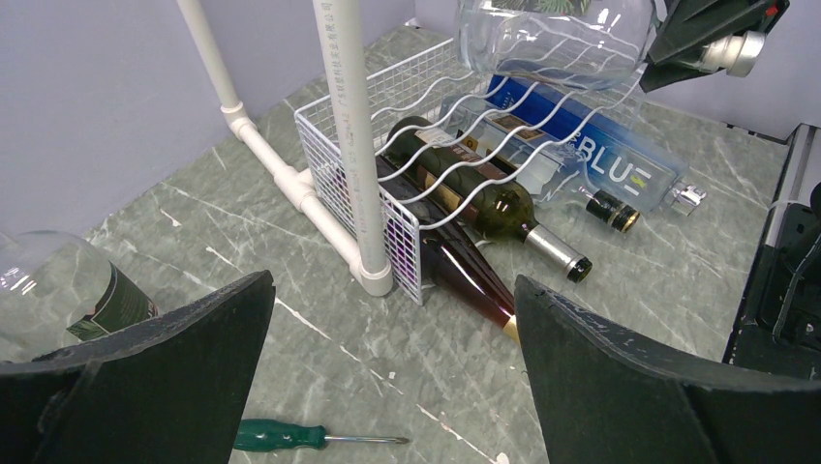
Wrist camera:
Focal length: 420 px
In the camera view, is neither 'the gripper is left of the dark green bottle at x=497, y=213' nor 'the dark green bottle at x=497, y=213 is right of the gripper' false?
Yes
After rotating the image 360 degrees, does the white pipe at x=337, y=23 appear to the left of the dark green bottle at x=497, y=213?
Yes
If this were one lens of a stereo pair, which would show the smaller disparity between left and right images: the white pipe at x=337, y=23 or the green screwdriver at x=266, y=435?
The green screwdriver
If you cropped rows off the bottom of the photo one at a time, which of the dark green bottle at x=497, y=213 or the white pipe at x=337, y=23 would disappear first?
The dark green bottle
